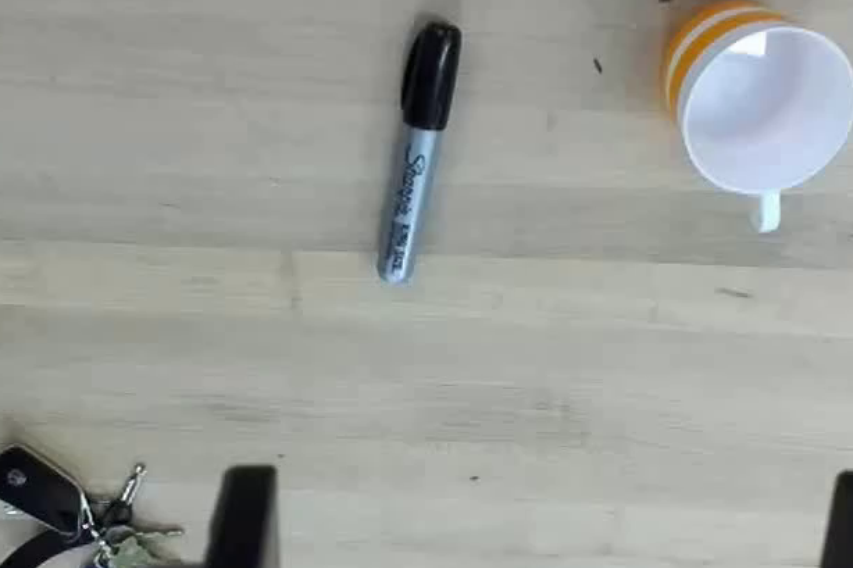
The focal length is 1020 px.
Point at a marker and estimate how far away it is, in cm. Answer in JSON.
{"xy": [429, 74], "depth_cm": 50.5}
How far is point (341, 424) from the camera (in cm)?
64.1
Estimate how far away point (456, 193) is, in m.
0.56
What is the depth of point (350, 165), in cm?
55.3
